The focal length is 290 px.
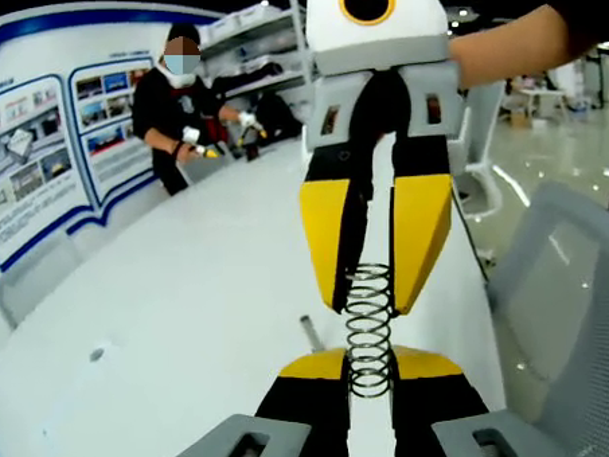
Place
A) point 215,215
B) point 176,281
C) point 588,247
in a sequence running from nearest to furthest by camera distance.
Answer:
point 588,247, point 176,281, point 215,215

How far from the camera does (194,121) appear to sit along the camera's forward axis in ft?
4.419

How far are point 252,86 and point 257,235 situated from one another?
80.21 inches

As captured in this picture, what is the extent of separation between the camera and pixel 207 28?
2233 mm

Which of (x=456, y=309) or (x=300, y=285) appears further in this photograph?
(x=300, y=285)

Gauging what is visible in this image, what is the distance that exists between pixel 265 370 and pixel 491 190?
1.078 metres

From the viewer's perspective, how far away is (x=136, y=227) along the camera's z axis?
97.5 centimetres

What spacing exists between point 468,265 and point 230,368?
357 millimetres

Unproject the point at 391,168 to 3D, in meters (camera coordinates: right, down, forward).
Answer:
(0.266, -0.185, 0.835)

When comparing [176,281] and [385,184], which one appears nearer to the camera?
[176,281]

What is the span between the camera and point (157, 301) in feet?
1.616

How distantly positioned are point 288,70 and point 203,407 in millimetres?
2522

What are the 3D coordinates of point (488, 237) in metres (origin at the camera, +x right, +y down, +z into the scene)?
(0.721, 0.042, 0.958)

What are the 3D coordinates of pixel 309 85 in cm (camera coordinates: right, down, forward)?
(0.5, -115.0, 210.7)

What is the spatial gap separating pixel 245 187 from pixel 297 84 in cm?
179.5

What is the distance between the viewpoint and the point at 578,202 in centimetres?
17.7

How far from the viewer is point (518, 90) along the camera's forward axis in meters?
3.551

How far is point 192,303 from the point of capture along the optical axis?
464 millimetres

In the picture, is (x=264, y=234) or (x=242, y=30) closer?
(x=264, y=234)

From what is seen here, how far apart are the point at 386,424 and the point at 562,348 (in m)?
0.185

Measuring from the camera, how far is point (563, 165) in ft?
6.310

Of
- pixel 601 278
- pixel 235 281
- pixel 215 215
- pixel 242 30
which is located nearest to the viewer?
pixel 601 278

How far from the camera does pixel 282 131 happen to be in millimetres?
2252
